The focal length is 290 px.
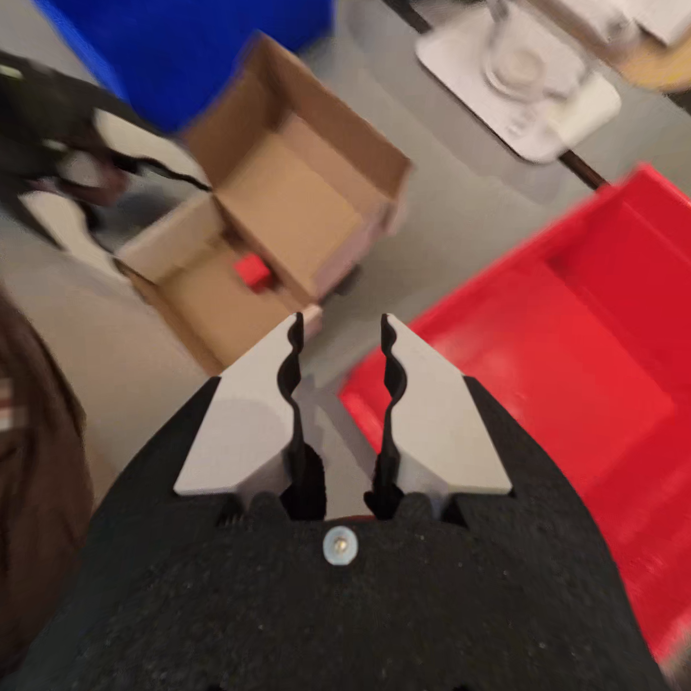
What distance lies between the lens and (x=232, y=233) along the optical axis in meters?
0.32

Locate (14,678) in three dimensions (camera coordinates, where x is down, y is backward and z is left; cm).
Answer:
(27.6, -24.0, 27.4)

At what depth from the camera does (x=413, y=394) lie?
86 millimetres

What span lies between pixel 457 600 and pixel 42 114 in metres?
0.34

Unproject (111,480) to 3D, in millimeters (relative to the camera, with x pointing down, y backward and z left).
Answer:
(138, -296, 239)

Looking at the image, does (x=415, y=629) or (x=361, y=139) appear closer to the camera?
(x=415, y=629)

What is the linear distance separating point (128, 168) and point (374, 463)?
34.4 centimetres

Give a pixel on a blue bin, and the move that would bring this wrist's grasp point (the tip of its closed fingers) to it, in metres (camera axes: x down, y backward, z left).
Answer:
(179, 48), offset (-0.280, -0.136, 0.164)

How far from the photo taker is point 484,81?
0.36 metres

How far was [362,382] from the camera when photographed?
27.7cm

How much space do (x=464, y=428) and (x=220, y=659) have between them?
0.208ft

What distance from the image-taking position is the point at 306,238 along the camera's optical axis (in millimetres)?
246

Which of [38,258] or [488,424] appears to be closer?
[488,424]

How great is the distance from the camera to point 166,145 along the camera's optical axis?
0.24 metres

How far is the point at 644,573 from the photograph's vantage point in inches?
7.19

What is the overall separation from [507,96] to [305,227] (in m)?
0.33

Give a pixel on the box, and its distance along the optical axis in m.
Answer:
[160, 250], 0.278 m

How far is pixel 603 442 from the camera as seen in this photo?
0.27 meters

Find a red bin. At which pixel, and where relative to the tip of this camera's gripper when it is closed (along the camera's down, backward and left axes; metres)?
[560, 336], offset (0.006, -0.142, -0.219)

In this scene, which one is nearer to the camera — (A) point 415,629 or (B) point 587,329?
(A) point 415,629
